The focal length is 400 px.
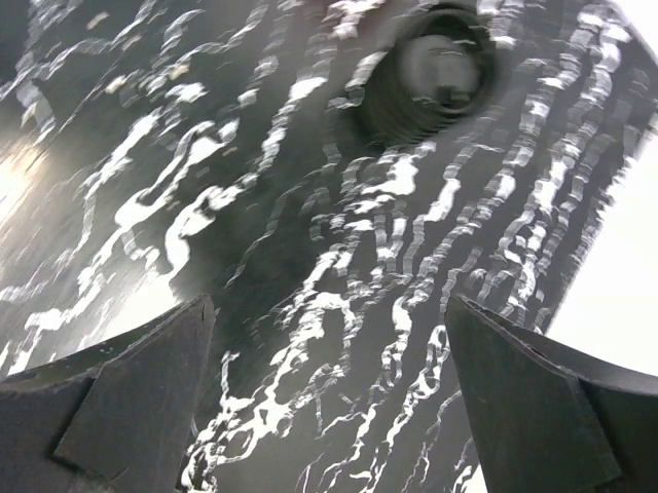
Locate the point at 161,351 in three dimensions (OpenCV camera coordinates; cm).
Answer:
(-4.4, 2.6, 10.3)

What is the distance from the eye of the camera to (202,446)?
34.6 centimetres

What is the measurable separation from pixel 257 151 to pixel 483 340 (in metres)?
0.287

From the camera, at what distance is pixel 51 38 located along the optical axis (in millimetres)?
299

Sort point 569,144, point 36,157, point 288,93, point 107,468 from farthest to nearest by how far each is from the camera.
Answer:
1. point 569,144
2. point 288,93
3. point 36,157
4. point 107,468

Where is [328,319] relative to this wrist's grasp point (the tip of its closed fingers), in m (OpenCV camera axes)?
(-0.003, 0.046, 0.231)

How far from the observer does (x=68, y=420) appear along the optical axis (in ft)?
0.222

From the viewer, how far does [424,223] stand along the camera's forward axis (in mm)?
411

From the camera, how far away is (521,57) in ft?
1.462

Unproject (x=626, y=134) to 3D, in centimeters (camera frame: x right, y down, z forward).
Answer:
(37.3, -14.9, 50.6)

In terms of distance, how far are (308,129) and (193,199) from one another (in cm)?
12.0

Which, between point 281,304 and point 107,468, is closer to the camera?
point 107,468

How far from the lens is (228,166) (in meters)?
0.345

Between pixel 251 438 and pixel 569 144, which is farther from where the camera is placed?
pixel 569 144

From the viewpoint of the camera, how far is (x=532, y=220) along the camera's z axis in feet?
1.504

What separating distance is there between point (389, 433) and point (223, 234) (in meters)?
0.257

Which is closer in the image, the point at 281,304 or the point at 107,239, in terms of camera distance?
the point at 107,239

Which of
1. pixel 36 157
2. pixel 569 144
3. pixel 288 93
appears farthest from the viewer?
pixel 569 144

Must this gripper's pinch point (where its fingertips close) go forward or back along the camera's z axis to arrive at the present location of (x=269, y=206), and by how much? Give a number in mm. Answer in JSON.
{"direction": "forward", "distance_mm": 209}

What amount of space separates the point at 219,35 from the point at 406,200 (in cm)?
22.5

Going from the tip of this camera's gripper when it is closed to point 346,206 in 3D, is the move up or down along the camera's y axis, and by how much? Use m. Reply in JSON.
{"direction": "up", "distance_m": 0.061}

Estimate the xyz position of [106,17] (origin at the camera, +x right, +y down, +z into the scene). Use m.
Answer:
(-0.177, -0.182, 0.310)

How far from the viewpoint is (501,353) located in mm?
100

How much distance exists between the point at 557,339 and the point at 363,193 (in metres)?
0.303

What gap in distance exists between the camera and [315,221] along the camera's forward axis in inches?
14.67

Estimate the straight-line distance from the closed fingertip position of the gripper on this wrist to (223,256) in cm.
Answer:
21.8

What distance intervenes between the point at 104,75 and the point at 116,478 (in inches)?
12.71
